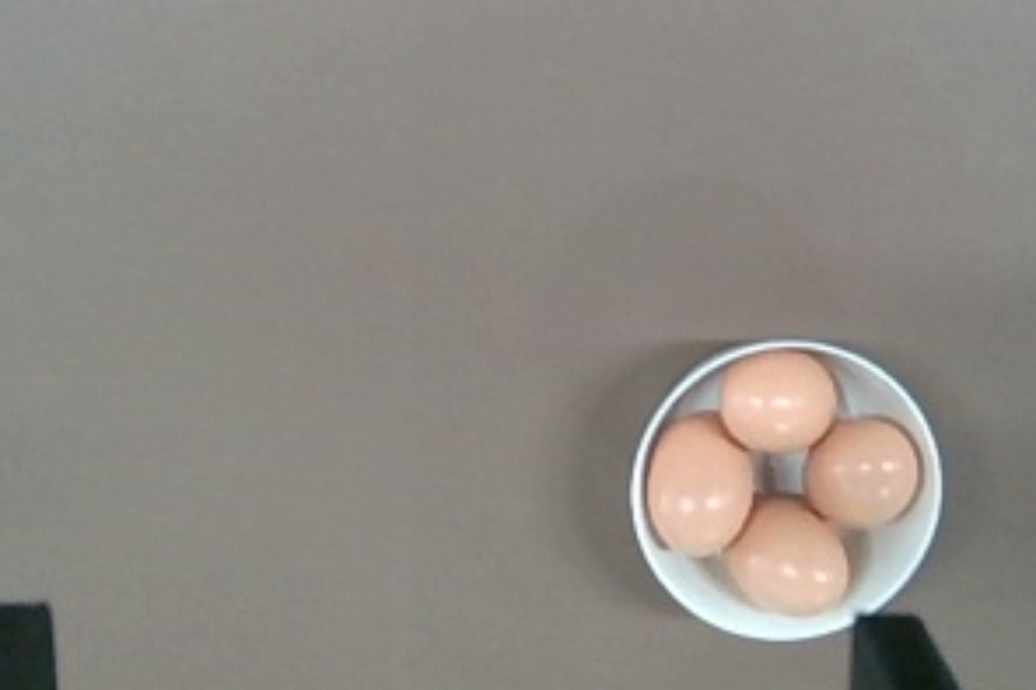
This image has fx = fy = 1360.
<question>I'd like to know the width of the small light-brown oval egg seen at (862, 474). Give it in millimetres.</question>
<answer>The true width of the small light-brown oval egg seen at (862, 474) is 44 mm.</answer>
